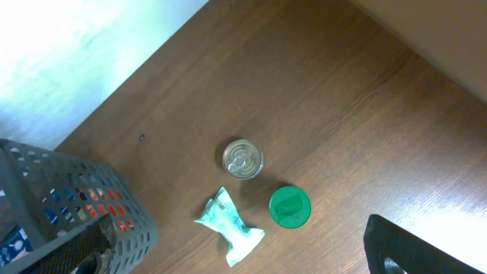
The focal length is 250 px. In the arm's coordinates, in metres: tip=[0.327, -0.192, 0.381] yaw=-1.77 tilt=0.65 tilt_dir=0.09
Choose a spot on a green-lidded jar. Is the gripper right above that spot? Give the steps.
Green-lidded jar: at (290, 205)
Spot straight below the gripper: (282, 194)
Gap right in the image ≈ 0.011 m
Gap up in the image ≈ -0.016 m
Image right, in the arm's axes = (cos(yaw), sin(yaw)) = (cos(-1.77), sin(-1.77)) = (-0.198, -0.980)
Image up, in the arm's axes = (-sin(yaw), cos(yaw)) = (0.980, -0.198)
Move = gap right × image right + gap up × image up = 0.011 × (-0.198, -0.980) + (-0.016) × (0.980, -0.198) = (-0.018, -0.008) m
Target = tip + move = (0.327, -0.192) + (-0.018, -0.008) = (0.309, -0.200) m
Distance to move = √((-0.018)² + (-0.008)²) = 0.01970 m
Lined up (within 0.02 m)? 0.01970 < 0.02, so yes
